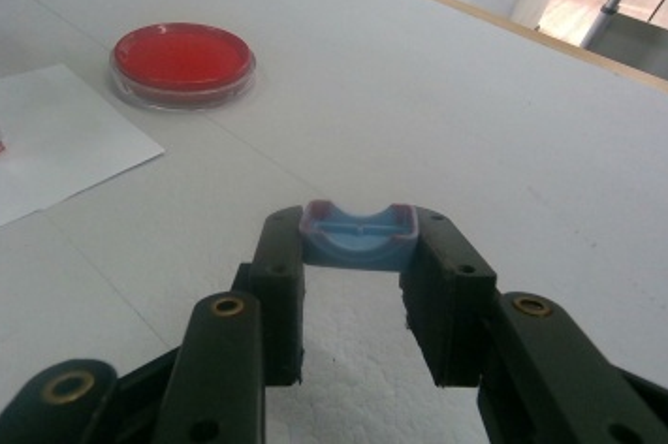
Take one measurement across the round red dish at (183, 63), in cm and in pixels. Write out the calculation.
True size ≈ 7.5 cm
Opposite edges: (111, 64), (253, 64)
Size in the image = 253 − 111 = 142 px
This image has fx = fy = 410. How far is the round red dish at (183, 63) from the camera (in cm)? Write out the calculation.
Depth = focal length × true size ÷ size in the image = 410 × 7.5 ÷ 142 = 21.7 cm
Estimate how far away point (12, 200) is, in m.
0.162
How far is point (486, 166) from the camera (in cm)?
22.1
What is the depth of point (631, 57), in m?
1.342
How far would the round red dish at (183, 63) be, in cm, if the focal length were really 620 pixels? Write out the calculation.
Depth = focal length × true size ÷ size in the image = 620 × 7.5 ÷ 142 = 32.7 cm
